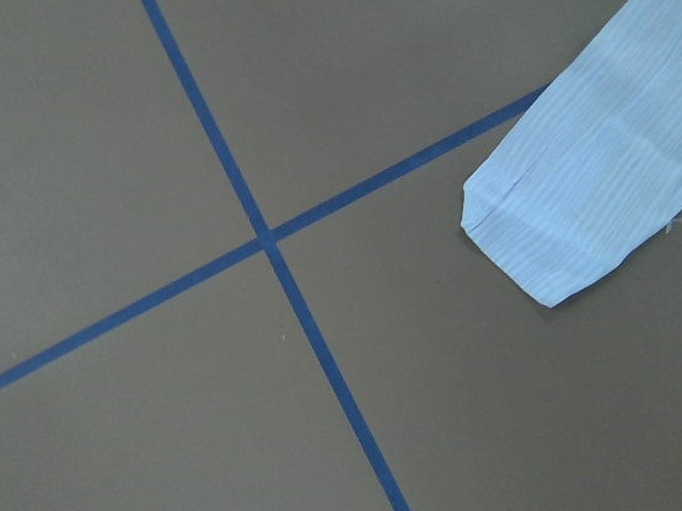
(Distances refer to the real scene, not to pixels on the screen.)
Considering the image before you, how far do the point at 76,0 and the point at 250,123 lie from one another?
17.0cm

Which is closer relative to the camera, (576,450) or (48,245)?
(576,450)

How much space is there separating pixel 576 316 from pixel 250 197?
244 millimetres

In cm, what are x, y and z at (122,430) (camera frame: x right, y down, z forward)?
(-15.5, 12.5, 40.0)

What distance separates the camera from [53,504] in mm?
397

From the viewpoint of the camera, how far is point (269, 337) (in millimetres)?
403

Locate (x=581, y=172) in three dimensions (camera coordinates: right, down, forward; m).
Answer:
(0.168, -0.058, 0.404)

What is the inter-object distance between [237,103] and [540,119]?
218mm

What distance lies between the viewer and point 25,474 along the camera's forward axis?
400 mm

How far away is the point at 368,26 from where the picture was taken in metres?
0.426

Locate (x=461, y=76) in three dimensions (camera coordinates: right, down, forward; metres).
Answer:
(0.087, -0.129, 0.418)

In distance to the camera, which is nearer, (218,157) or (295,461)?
(295,461)

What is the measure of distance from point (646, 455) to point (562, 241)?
6.00 inches

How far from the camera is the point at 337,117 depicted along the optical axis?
16.50 inches

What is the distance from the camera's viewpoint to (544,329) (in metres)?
0.395

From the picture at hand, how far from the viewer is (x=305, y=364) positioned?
0.400m

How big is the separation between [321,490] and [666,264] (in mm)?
282

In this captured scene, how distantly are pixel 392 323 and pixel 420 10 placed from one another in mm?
231

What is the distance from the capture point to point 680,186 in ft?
1.312

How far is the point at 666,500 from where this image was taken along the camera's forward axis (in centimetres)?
37.8

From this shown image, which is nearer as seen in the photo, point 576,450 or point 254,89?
point 576,450
